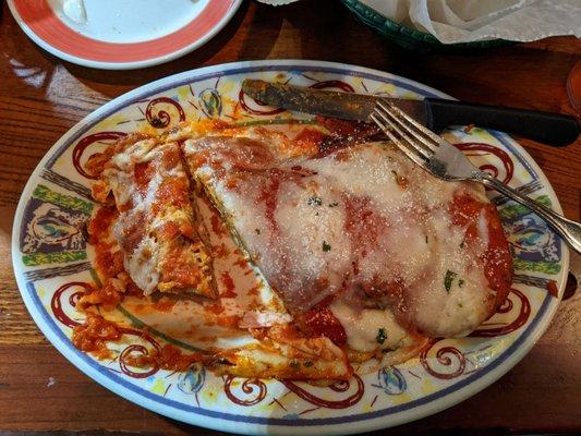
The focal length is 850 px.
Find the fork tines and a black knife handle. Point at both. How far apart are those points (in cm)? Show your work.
Fork tines: pixel (406, 132), depth ≈ 55.5 cm
Black knife handle: pixel (503, 120), depth ≈ 56.8 cm
Difference across the image ≈ 6.7 cm
Depth difference = 56.8 - 55.5 = 1.3 cm
Distance = sqrt(difference across the image^2 + depth difference^2) = sqrt(6.7^2 + 1.3^2) = 6.8 cm
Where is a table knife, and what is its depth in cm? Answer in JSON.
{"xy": [419, 111], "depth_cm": 57.5}
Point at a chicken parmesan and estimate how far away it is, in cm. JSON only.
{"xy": [293, 247], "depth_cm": 52.7}
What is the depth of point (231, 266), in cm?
55.3
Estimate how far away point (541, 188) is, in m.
0.564
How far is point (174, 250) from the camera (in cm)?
53.1
